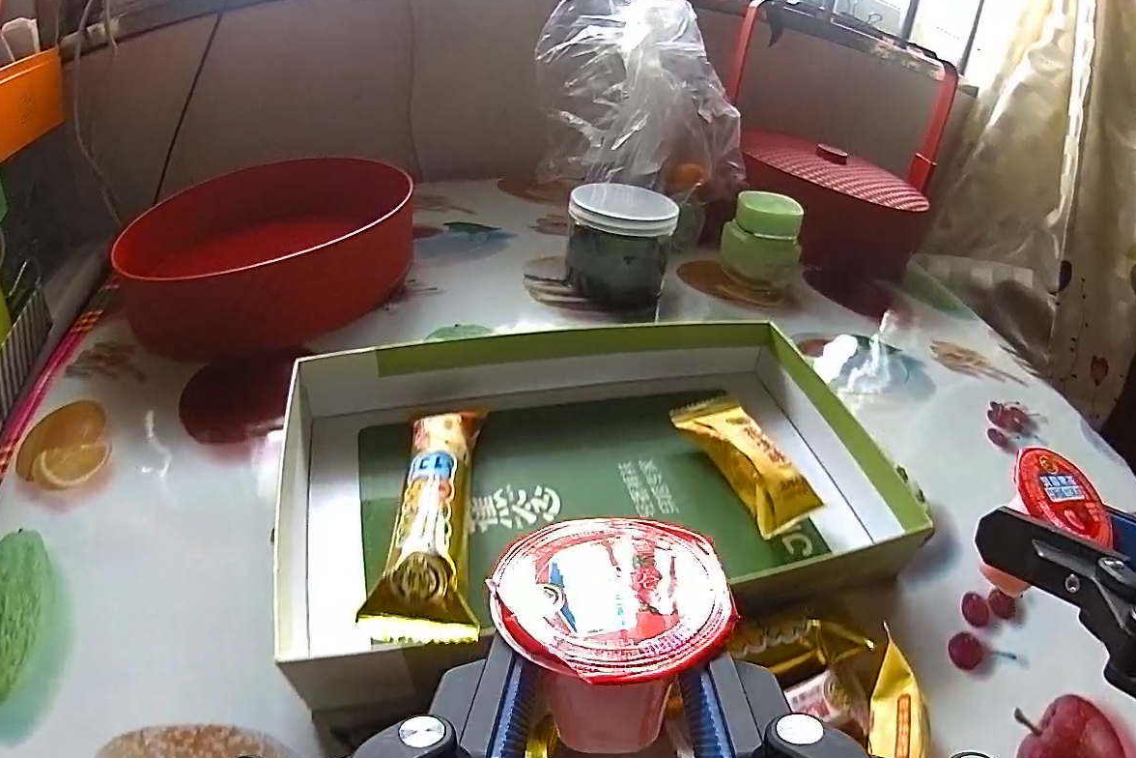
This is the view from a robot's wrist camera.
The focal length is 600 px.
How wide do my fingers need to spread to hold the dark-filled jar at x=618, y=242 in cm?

Approx. 6.5 centimetres.

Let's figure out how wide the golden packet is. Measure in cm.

Approx. 2.7 centimetres.

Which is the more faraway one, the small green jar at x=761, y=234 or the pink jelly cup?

The small green jar.

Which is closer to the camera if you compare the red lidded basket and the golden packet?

The golden packet.

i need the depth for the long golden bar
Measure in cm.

Approx. 17.9 centimetres.

